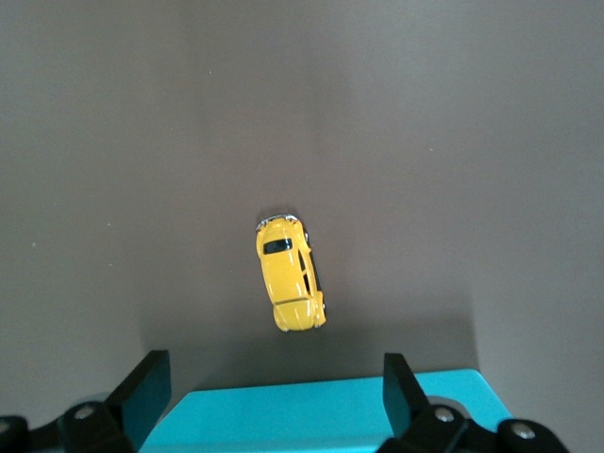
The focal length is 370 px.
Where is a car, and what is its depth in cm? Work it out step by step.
Pixel: (290, 276)
Edge pixels: (275, 216), (304, 329)
Apparent size = √((304 - 275)² + (329 - 216)²) = 117 px
Physical size ≈ 10.6 cm
Depth = focal length × physical size / apparent size = 370 × 10.6 / 117 = 33.5 cm
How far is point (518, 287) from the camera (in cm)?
31.6
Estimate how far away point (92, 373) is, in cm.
40.4
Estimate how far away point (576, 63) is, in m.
0.278
